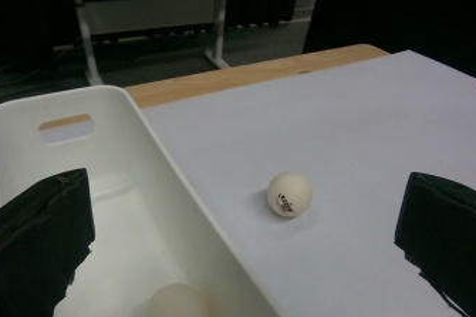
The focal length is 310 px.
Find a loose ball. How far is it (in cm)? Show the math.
Location: (289, 194)
Opposite edges: (289, 172), (289, 218)
Size in pixels = 218 - 172 = 46 px
Real size ≈ 3.9 cm
Distance from the camera = focal length · real size / size in pixels = 310 · 3.9 / 46 = 26.3 cm
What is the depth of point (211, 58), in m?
1.956
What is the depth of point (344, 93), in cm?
47.2
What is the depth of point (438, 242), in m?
0.069
